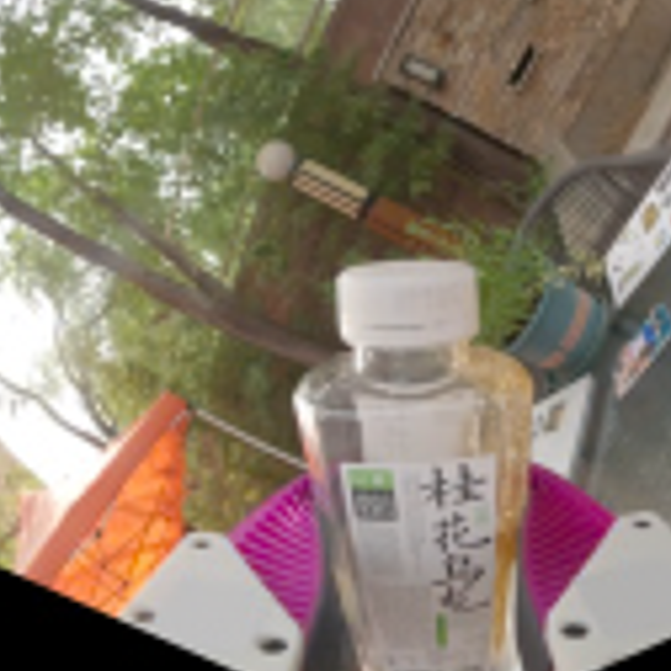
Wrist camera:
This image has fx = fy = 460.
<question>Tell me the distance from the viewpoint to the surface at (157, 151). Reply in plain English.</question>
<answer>About 3.17 m from the camera.</answer>
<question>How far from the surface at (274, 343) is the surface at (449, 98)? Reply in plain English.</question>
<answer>Looks like 2.26 m.</answer>
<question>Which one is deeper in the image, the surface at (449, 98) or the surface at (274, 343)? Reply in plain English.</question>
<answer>The surface at (274, 343) is deeper.</answer>
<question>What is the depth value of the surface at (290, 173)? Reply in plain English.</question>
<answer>It's roughly 2.73 m from the lens.</answer>
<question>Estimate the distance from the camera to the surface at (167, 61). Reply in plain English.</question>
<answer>Maybe 3.01 m.</answer>
